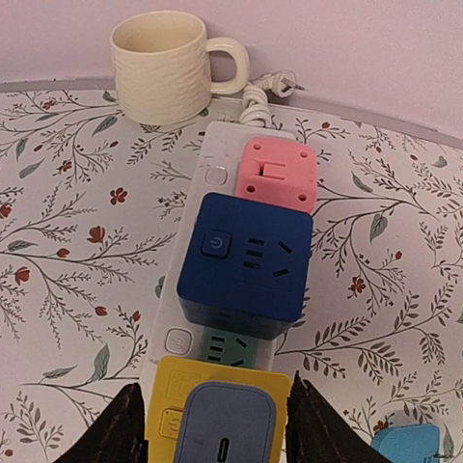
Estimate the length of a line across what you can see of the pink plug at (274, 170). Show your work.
Real size ≈ 5.7 cm
Edge pixels: (240, 163), (316, 180)
Size in pixels = √((316 − 240)² + (180 − 163)²) = 78 px
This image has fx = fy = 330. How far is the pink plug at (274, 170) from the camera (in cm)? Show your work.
Distance from the camera = focal length × real size ÷ size in pixels = 330 × 5.7 ÷ 78 = 24.1 cm
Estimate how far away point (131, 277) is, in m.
0.243
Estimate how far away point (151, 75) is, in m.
0.262
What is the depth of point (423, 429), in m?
0.169
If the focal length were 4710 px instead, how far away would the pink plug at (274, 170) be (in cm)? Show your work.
Distance from the camera = focal length × real size ÷ size in pixels = 4710 × 5.7 ÷ 78 = 344.2 cm
